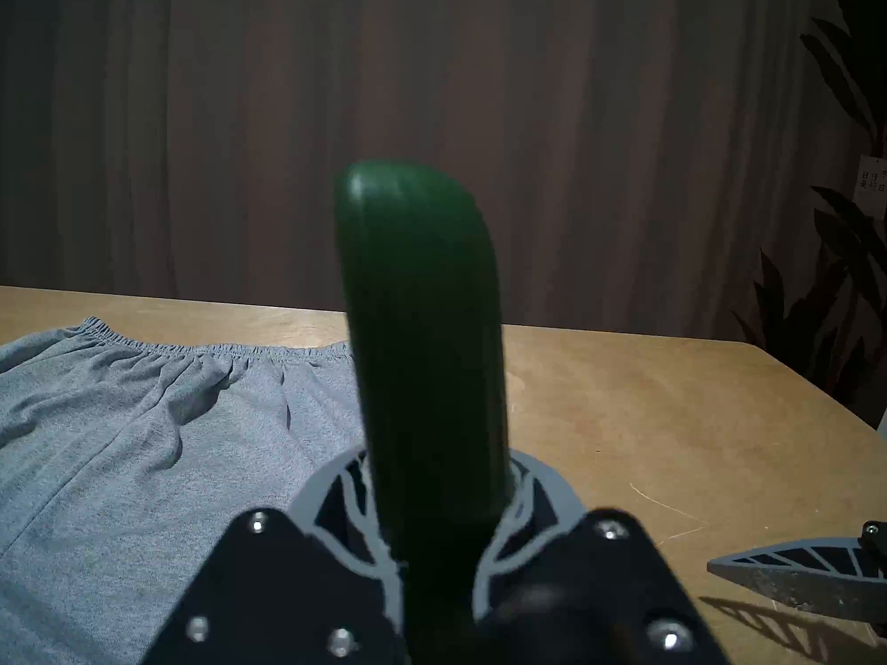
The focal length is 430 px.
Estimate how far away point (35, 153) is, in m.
0.949
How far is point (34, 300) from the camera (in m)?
0.425
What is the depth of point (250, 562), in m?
0.068
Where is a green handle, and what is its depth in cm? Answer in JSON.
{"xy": [412, 238], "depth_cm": 7.0}
